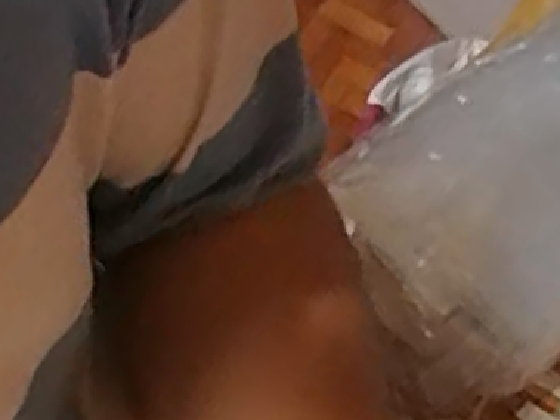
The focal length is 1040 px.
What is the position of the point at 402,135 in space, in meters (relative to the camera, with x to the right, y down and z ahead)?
(0.072, -0.044, 0.610)

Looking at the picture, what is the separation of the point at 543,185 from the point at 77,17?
373 mm

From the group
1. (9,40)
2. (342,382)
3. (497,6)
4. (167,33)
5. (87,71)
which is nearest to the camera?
(9,40)

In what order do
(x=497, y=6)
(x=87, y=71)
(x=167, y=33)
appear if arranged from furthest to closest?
(x=497, y=6), (x=167, y=33), (x=87, y=71)

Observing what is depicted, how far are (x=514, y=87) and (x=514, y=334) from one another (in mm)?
146

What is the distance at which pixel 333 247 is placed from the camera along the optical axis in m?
0.40

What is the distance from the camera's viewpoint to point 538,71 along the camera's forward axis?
602 millimetres

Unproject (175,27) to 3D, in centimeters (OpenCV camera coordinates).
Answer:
(-3.1, -5.5, 32.1)

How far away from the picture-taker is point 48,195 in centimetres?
27.6

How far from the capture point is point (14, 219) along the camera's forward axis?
0.26 metres

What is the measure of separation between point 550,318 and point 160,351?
265 mm

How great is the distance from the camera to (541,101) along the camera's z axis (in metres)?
0.59

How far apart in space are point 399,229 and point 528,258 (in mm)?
77

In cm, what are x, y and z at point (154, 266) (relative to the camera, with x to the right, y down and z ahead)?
(-4.6, 2.1, 38.8)

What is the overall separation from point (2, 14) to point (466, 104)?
16.00 inches

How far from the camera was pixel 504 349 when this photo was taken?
0.56 m

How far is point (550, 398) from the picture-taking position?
0.57m

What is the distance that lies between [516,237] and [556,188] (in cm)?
3.6

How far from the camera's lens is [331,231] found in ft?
1.31

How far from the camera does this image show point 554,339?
55.9 centimetres

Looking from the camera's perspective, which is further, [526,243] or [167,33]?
[526,243]

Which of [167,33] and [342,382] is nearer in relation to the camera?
[167,33]

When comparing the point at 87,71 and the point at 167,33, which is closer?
the point at 87,71
